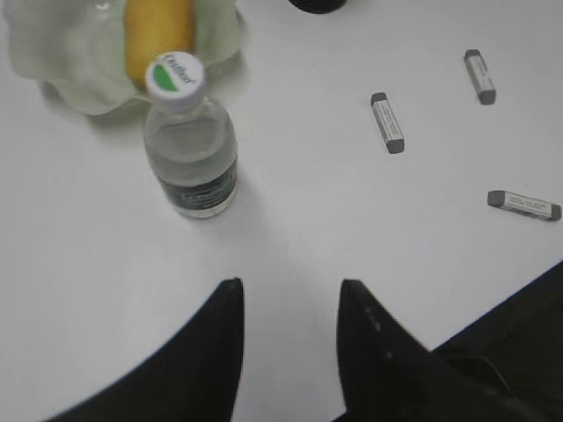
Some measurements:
- Which half of the photo would you search to find the bottle seen at (190, 141), right or left?
- Left
- An arrow drawn on the photo from the bottle seen at (190, 141) to the grey-ended white eraser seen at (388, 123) points which way horizontally, right or left?
- Right
- Which sideways error, right or left from the camera's view, does the gripper have when the grey-ended white eraser is the reference?
- Left
- Leaving out the nearer of the bottle seen at (190, 141) and the grey-ended white eraser to the camera, is the bottle seen at (190, 141) the one left?
- No
